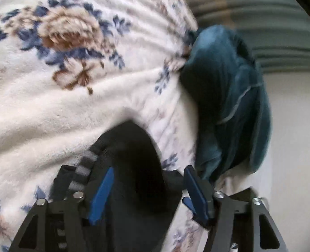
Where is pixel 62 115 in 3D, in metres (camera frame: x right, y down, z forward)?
(-0.091, -0.011, 0.113)

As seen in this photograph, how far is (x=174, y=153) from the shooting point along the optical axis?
33.1 cm

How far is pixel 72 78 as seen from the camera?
12.3cm

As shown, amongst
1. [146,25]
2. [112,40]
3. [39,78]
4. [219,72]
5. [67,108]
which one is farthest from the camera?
[219,72]

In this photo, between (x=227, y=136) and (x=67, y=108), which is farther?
(x=227, y=136)

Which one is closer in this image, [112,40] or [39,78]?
[39,78]

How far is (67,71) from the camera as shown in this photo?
11.8cm

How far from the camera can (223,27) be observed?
54.0 centimetres

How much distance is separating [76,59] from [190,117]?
0.375m

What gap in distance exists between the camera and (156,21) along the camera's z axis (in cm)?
27.9

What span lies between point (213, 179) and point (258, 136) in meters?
0.316

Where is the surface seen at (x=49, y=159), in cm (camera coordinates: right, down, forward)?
(-9.8, 3.0, 9.6)

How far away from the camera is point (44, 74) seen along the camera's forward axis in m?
0.094

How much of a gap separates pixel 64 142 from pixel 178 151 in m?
0.281

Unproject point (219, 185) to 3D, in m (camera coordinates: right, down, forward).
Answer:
(0.351, 0.319, 0.632)

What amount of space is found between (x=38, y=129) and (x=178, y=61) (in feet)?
1.394

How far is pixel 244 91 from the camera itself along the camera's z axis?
464 millimetres

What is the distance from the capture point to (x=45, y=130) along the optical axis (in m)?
0.096

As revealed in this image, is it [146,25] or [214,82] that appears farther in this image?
[214,82]

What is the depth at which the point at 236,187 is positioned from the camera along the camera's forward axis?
724 mm

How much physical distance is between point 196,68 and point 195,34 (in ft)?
1.148

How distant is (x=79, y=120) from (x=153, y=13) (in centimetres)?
32.7

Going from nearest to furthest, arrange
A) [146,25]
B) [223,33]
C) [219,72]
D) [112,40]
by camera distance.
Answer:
[112,40] < [146,25] < [219,72] < [223,33]
